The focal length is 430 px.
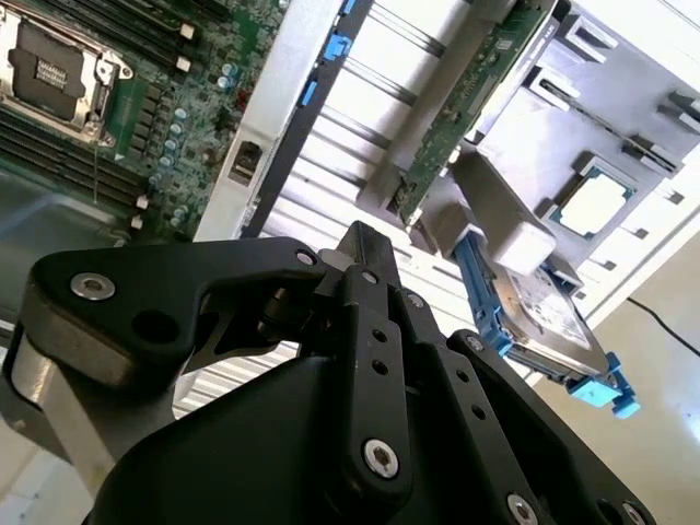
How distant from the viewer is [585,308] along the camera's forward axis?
441mm

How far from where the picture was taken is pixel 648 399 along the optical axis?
1.814 metres

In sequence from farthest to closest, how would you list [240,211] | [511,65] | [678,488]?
[678,488], [511,65], [240,211]

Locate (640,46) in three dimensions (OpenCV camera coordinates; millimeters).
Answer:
(213, -158, 313)

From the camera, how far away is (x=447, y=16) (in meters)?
0.306

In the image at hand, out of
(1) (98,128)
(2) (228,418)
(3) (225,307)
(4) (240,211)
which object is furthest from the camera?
(1) (98,128)

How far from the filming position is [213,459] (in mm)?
58

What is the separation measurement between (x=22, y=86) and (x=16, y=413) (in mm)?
332

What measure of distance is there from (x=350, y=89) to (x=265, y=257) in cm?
26.4

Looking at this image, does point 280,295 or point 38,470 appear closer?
point 280,295

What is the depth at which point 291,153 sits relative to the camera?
1.116 feet

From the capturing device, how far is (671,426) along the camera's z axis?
1905 mm

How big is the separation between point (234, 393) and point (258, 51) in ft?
0.937

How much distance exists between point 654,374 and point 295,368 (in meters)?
2.119

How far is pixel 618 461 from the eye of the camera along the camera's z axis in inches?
80.00

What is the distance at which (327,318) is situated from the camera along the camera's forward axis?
0.353 feet

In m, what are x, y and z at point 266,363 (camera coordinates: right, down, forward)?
(-0.092, 0.114, 0.482)

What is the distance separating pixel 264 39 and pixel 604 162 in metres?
0.275

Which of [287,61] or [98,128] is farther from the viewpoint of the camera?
[98,128]

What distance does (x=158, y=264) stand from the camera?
82 millimetres

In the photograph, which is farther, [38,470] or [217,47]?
[38,470]

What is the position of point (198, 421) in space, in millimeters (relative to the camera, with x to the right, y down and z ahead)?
(-22, 23, 63)

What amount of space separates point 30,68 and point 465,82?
1.001ft
